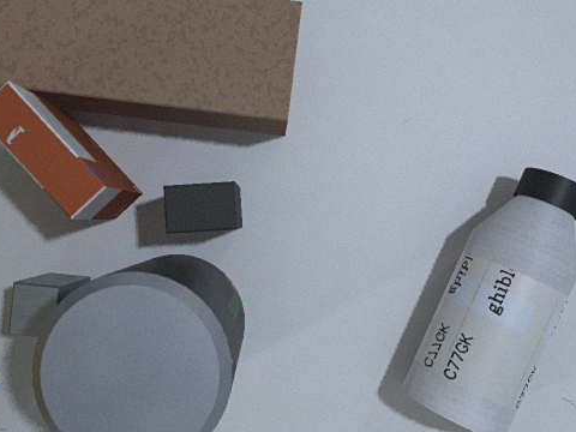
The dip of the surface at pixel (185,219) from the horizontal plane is 0°.
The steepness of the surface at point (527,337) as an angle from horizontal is 20°.
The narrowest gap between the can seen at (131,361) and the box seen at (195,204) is 11 mm.
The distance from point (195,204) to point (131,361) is 83 mm.
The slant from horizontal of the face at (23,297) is 0°.
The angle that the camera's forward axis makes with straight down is 1°.
